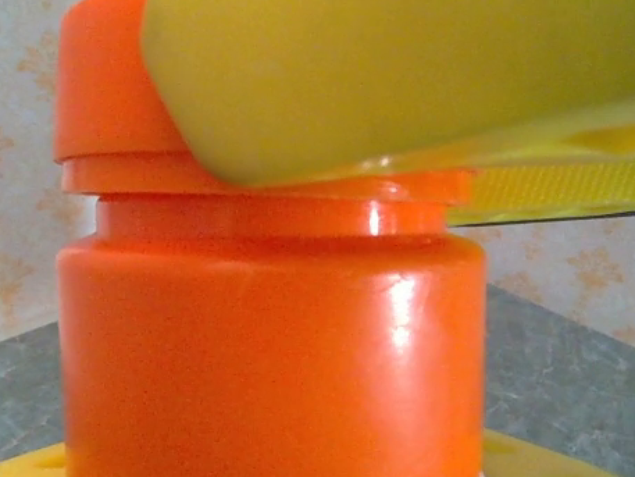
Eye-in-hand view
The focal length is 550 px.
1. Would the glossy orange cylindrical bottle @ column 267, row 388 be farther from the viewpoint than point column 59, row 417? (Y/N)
N
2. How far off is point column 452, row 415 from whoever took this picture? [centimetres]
5.7 cm
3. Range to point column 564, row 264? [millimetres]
653 mm
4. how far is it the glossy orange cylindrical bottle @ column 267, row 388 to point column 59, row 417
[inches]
15.9 in
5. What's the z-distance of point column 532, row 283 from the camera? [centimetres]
68.3 cm
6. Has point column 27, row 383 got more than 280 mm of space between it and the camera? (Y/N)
Y
